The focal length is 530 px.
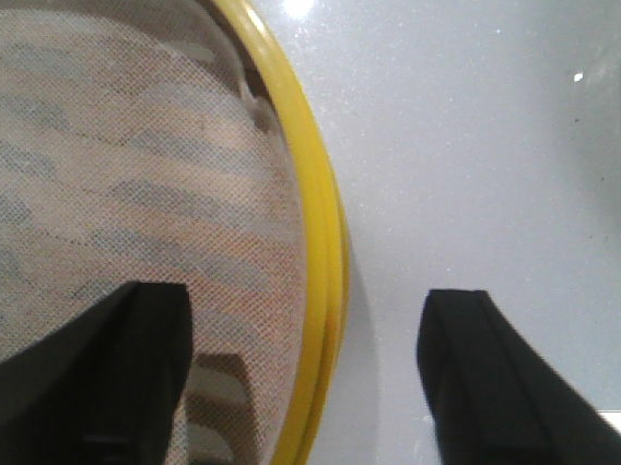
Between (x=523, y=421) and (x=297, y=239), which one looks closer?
(x=523, y=421)

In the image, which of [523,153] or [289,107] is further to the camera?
[523,153]

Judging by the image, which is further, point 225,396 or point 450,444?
point 225,396

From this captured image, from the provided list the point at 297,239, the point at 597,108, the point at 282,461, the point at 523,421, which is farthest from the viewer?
the point at 597,108

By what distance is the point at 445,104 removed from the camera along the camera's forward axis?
18.2 centimetres

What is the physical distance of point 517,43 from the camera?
181 millimetres

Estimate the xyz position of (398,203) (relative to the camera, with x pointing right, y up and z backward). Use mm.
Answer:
(30, 10, -181)

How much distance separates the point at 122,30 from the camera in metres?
0.17

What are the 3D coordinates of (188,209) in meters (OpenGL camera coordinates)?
(-0.037, 0.007, -0.162)

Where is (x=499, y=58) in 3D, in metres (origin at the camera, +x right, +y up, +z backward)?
(0.064, 0.060, -0.181)

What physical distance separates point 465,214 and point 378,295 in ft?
0.13

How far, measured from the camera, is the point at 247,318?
15.7 centimetres

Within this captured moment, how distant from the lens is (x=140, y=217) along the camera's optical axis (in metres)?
0.16

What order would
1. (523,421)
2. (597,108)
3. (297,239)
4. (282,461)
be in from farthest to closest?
(597,108), (297,239), (282,461), (523,421)

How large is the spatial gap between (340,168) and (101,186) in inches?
3.05

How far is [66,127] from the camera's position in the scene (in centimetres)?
16.7

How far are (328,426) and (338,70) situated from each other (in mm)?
120

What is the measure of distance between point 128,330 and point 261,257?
0.212ft

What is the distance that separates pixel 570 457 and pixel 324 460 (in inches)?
4.69

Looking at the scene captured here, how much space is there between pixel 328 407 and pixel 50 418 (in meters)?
0.12

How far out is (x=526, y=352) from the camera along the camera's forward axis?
0.09 m

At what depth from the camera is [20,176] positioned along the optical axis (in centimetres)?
16.7

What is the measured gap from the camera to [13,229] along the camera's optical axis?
16.5 cm
